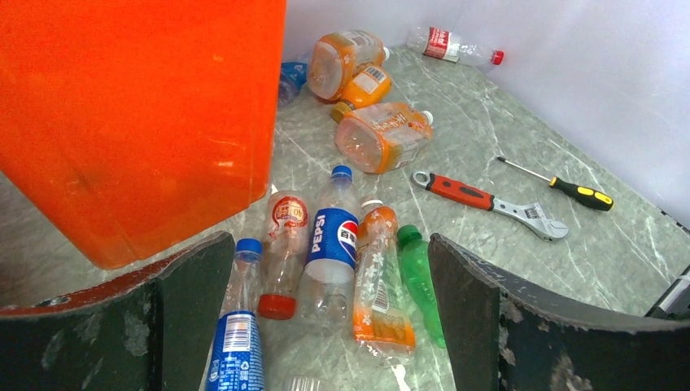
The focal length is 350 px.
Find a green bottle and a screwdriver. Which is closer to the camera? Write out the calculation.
Green bottle: at (415, 273), depth ≈ 41.9 cm
Screwdriver: at (590, 197), depth ≈ 59.1 cm
Compare the depths: 41.9 < 59.1
Closer to the camera: green bottle
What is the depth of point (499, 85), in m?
0.869
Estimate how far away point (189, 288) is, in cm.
10.7
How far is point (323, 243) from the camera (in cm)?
41.0
